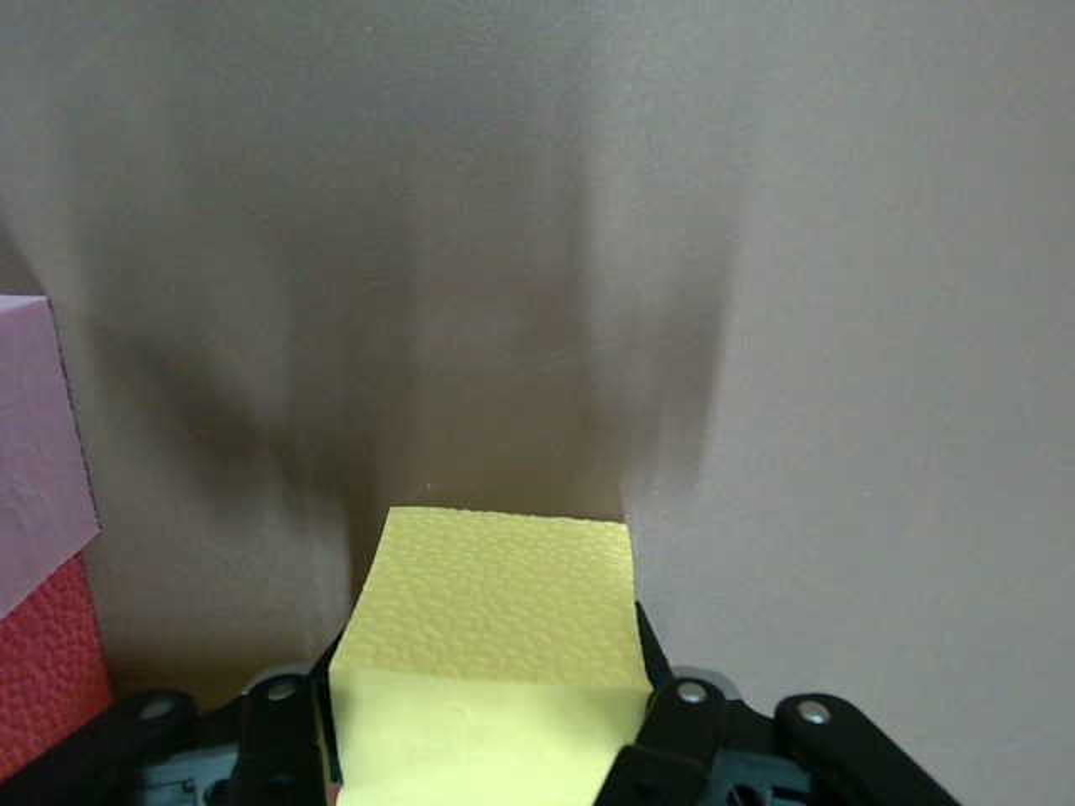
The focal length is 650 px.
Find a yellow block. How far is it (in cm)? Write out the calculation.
Position in the image: (487, 675)
Opposite edges: (335, 656), (640, 656)
Apparent span = 640 − 335 = 305 px
Real span ≈ 5.5 cm
Depth = focal length × real span ÷ apparent span = 650 × 5.5 ÷ 305 = 11.7 cm
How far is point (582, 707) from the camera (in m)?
0.114
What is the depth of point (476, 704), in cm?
11.3
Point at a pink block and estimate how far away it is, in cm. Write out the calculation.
Position in the image: (46, 502)
Opposite edges: (49, 308), (49, 575)
Apparent span = 575 − 308 = 267 px
Real span ≈ 5.8 cm
Depth = focal length × real span ÷ apparent span = 650 × 5.8 ÷ 267 = 14.1 cm
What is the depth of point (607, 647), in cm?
12.3
